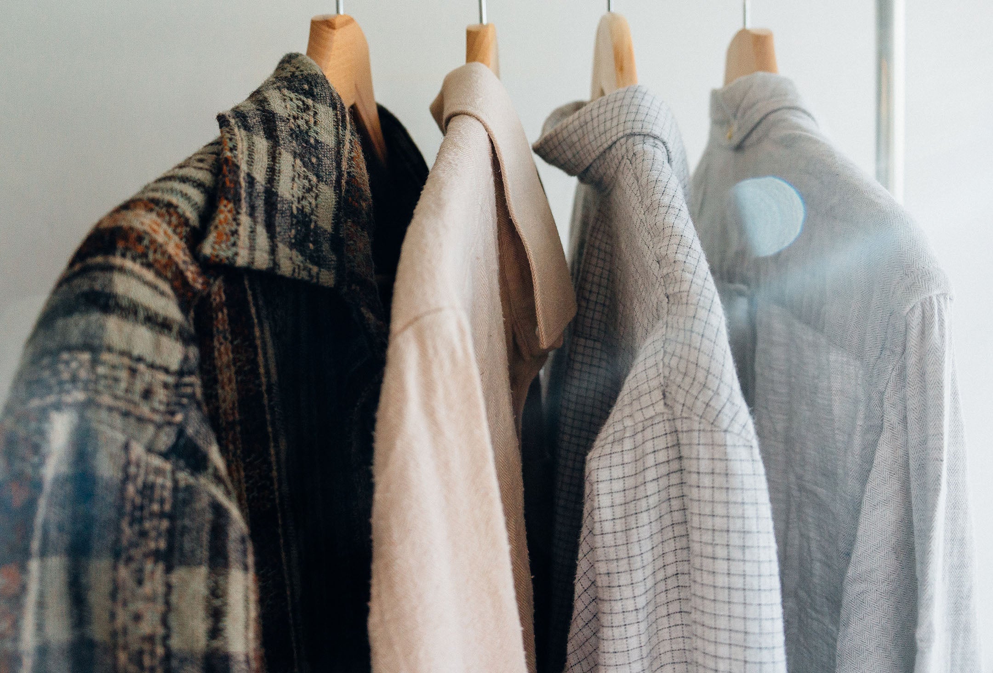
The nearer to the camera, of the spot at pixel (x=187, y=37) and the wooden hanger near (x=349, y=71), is the wooden hanger near (x=349, y=71).
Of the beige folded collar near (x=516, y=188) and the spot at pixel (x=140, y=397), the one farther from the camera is the beige folded collar near (x=516, y=188).
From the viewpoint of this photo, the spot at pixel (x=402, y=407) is 31.3 cm away.
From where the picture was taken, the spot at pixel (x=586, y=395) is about 52.2 cm away.
